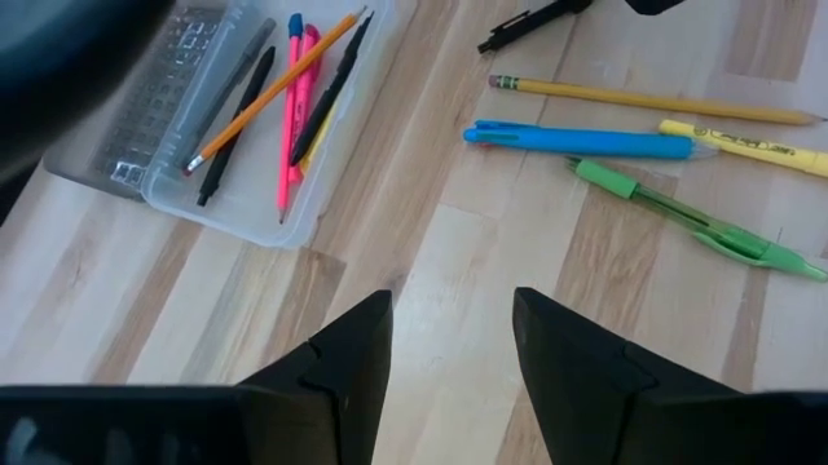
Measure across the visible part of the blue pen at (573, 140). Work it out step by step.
Physical size ≈ 14.8 cm
Edge pixels: (465, 132), (716, 152)
Size in pixels = √((716 - 465)² + (152 - 132)²) = 252 px
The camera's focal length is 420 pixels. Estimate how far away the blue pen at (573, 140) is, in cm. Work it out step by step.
Depth = focal length · physical size / size in pixels = 420 · 14.8 / 252 = 24.7 cm
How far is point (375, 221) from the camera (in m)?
0.291
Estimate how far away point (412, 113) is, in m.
0.307
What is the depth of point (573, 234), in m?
0.251
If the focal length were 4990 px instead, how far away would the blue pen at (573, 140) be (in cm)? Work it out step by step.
Depth = focal length · physical size / size in pixels = 4990 · 14.8 / 252 = 293.1 cm
